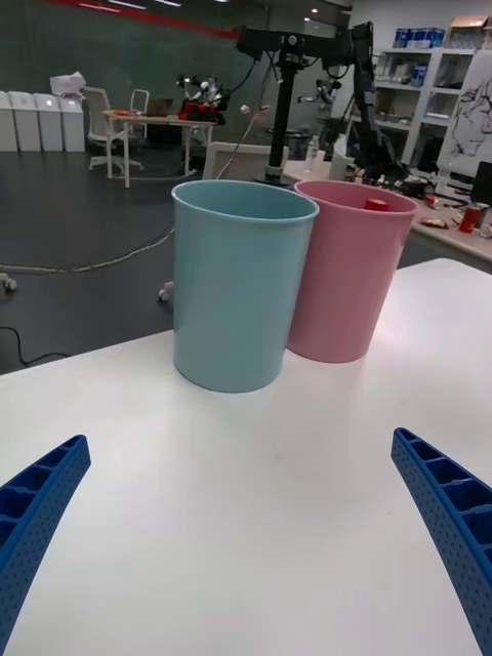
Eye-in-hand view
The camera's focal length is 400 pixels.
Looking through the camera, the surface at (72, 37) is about 5421 mm away.
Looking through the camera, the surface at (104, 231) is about 3234 mm away.
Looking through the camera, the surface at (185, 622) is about 277 mm away.
